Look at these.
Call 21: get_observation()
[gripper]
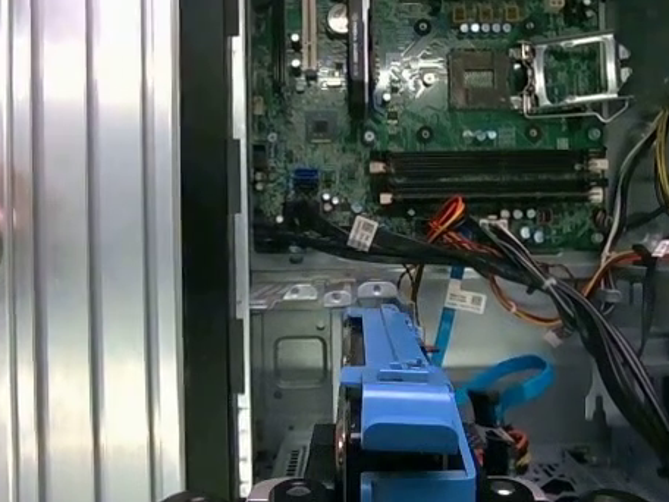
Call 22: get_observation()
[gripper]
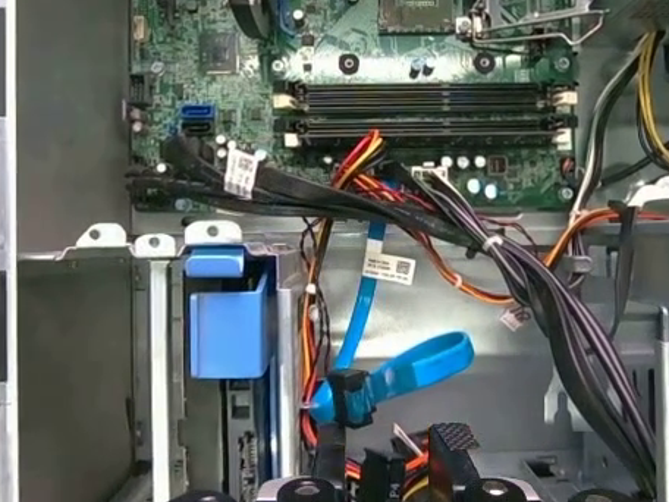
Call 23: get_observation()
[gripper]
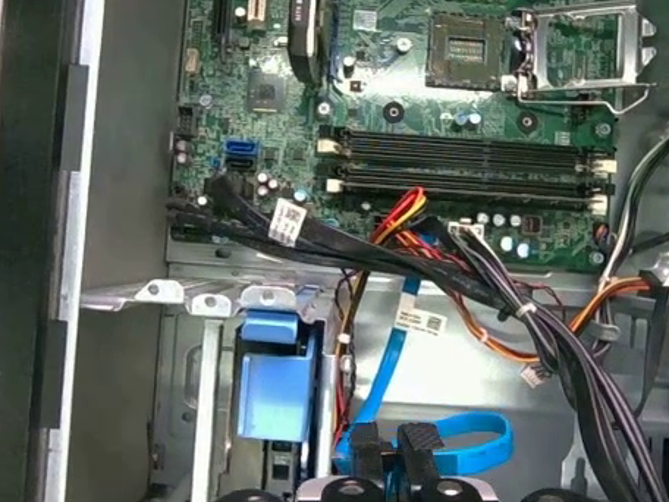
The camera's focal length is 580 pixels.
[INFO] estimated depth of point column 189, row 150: 326mm
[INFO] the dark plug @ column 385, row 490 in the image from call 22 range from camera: 159mm
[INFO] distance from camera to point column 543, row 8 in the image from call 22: 315mm
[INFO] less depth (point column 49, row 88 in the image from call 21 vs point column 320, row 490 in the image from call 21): point column 320, row 490 in the image from call 21
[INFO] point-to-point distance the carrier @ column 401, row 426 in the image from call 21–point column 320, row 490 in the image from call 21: 20mm
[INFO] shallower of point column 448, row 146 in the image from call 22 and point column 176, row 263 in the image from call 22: point column 176, row 263 in the image from call 22
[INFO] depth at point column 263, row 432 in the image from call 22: 191mm
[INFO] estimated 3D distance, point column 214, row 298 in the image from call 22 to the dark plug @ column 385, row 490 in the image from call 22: 74mm
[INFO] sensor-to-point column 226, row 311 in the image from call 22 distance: 182mm
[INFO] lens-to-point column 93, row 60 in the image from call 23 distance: 175mm
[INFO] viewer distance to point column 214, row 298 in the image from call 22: 181mm
